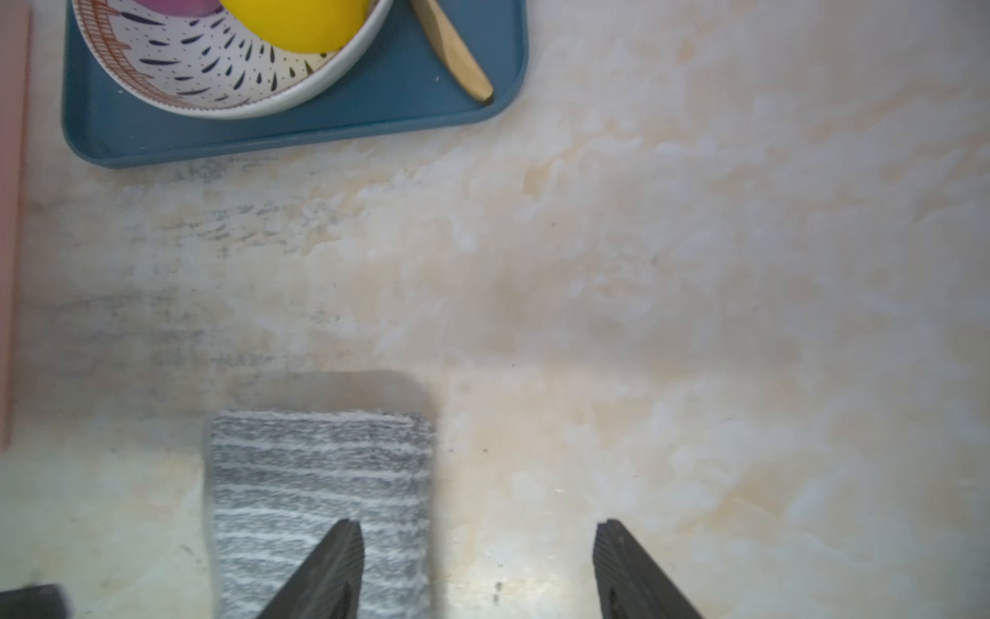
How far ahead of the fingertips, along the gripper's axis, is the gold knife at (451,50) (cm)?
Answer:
19.2cm.
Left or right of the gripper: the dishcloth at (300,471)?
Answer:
Left.
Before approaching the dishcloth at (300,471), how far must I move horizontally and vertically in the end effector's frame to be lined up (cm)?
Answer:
10.6cm left and 6.7cm down.
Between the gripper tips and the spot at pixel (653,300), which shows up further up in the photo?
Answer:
The spot at pixel (653,300).
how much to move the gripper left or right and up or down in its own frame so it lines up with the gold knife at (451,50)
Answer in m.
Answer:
0.025m left and 0.131m up.
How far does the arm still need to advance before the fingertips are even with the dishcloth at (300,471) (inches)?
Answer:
2.9in.
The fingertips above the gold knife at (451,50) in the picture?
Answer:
No.
